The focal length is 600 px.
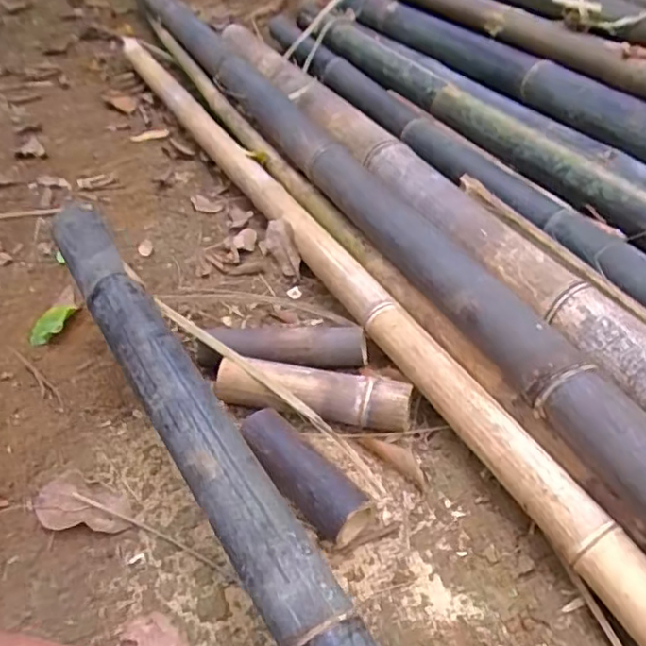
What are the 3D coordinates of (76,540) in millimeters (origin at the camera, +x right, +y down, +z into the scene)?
(-287, 254, 705)

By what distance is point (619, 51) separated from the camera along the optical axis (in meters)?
1.114

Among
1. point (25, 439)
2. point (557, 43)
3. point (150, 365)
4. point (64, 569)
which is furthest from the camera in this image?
point (557, 43)

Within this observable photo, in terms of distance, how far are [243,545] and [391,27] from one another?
144.0cm

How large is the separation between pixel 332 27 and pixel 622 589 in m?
1.358

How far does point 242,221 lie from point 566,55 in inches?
27.70

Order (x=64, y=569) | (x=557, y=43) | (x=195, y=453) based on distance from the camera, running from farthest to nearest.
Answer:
(x=557, y=43) > (x=64, y=569) > (x=195, y=453)

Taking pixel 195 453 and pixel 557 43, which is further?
pixel 557 43

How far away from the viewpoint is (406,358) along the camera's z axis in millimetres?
774

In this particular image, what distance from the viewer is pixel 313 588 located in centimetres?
45.9

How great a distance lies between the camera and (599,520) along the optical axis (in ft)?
1.919

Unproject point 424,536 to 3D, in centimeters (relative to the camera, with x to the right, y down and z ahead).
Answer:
(11.3, 23.9, 67.4)

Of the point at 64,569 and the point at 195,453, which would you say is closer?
the point at 195,453

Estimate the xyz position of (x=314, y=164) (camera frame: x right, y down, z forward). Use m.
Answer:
(-0.015, -0.267, 1.020)

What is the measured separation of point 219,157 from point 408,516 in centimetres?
85.7

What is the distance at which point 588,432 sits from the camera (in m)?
0.600

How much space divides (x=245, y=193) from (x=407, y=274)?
49.2cm

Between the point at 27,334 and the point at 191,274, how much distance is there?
0.269 metres

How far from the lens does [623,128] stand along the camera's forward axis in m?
1.040

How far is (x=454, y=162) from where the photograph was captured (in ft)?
3.673

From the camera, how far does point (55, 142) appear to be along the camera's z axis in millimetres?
1590

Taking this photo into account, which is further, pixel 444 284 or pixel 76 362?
pixel 76 362

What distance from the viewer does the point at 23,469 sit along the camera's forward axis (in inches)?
30.28
